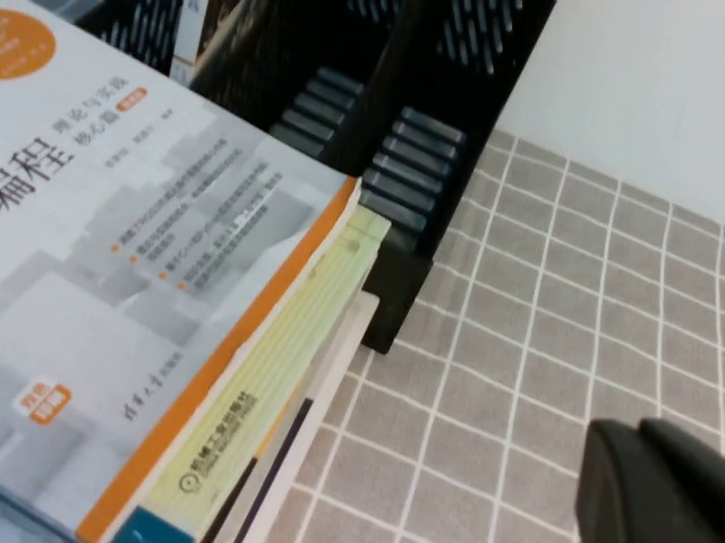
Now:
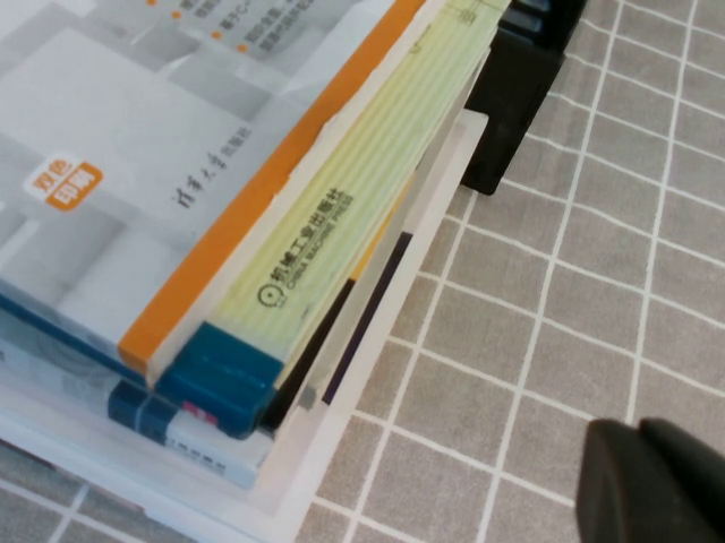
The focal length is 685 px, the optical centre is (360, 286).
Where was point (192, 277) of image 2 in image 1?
[131, 476]
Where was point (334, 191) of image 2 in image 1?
[243, 394]
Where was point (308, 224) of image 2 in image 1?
[222, 422]
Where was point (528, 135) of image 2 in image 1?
[418, 302]
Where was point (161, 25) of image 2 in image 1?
[120, 268]
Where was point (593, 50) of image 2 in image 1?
[475, 226]
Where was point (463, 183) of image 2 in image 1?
[363, 345]
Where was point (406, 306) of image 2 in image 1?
[308, 454]
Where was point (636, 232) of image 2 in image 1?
[501, 388]
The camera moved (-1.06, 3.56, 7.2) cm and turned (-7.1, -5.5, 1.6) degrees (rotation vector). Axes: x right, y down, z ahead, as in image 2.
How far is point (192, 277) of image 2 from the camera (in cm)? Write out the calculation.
Same point in image 1: (131, 476)
Lens distortion: small
Corrected for the turn = (131, 476) rotated by (7.1, 5.5, -1.6) degrees = (211, 388)
Disparity in y = 388 - 277 = 111 px
Pixels from centre = 388 - 286 = 102 px
Depth = (focal length · move down - pixels from centre · move ahead) / disparity = (685 · 3.56 - 102 · 7.2) / 111 = (2438.6 - 734.4) / 111 = 1704.2 / 111 = 15.4 cm
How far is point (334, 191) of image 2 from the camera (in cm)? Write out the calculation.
Same point in image 1: (243, 394)
Lens distortion: small
Corrected for the turn = (243, 394) rotated by (7.1, 5.5, -1.6) degrees = (313, 310)
Disparity in y = 310 - 191 = 119 px
Pixels from centre = 310 - 286 = 24 px
Depth = (focal length · move down - pixels from centre · move ahead) / disparity = (685 · 3.56 - 24 · 7.2) / 119 = (2438.6 - 172.8) / 119 = 2265.8 / 119 = 19.0 cm
